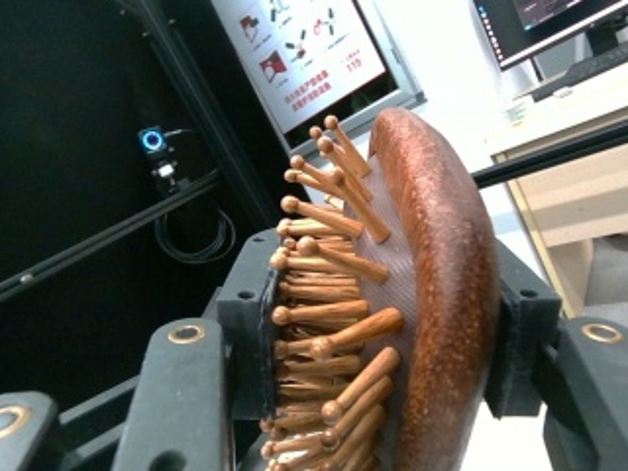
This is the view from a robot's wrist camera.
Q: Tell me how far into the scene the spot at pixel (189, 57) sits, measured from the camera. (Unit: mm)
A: about 1411 millimetres
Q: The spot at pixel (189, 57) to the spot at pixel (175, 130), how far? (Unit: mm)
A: about 240 millimetres
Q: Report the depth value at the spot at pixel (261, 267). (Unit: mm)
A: about 94 millimetres
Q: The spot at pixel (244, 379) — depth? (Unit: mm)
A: about 84 millimetres
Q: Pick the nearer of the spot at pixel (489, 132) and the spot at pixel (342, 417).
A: the spot at pixel (342, 417)
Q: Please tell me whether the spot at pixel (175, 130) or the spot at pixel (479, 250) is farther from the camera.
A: the spot at pixel (175, 130)
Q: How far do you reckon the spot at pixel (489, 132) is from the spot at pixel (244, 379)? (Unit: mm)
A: about 1332 millimetres
